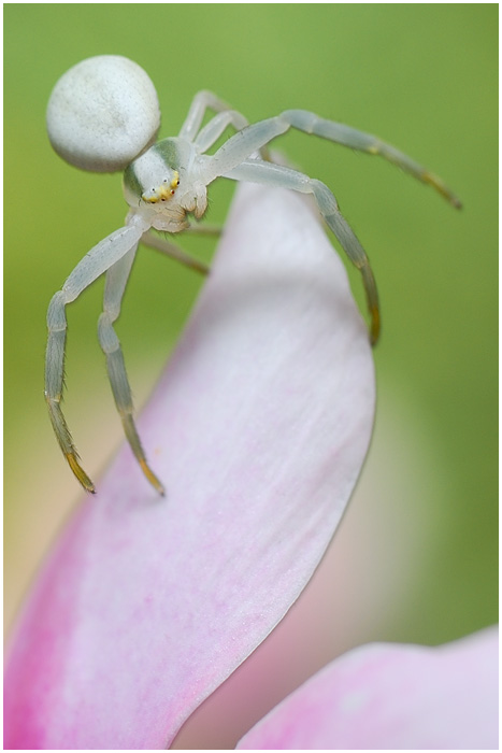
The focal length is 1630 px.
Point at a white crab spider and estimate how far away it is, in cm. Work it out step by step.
Location: (168, 197)
Edge pixels: (45, 397), (287, 110)
Size in pixels = √((287 − 45)² + (397 − 110)²) = 375 px
Physical size ≈ 1.4 cm
Depth = focal length × physical size / size in pixels = 1630 × 1.4 / 375 = 6.1 cm
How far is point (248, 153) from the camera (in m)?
0.060
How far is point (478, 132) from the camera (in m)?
0.071
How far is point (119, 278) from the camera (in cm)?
6.1
